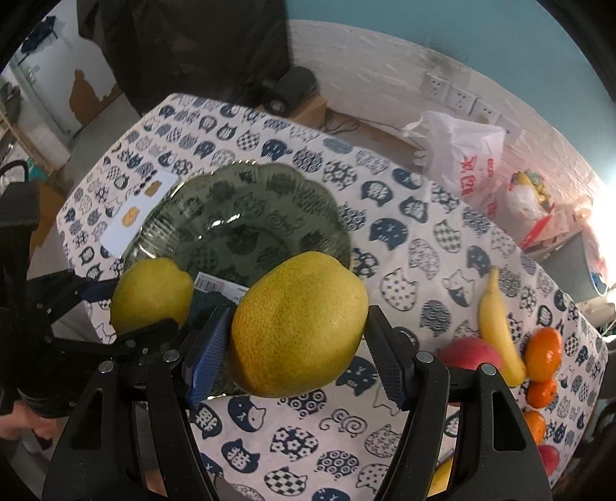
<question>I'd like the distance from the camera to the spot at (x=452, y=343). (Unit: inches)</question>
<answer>around 7.2 inches</answer>
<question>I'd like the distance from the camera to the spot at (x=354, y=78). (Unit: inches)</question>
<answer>around 26.0 inches</answer>
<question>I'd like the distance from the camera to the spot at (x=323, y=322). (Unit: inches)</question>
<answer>around 3.4 inches</answer>
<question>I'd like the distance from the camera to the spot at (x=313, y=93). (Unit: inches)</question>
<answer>around 30.8 inches</answer>
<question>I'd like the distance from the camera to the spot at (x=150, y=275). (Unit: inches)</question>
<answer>around 6.3 inches</answer>
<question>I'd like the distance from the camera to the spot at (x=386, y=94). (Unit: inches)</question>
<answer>around 25.2 inches</answer>
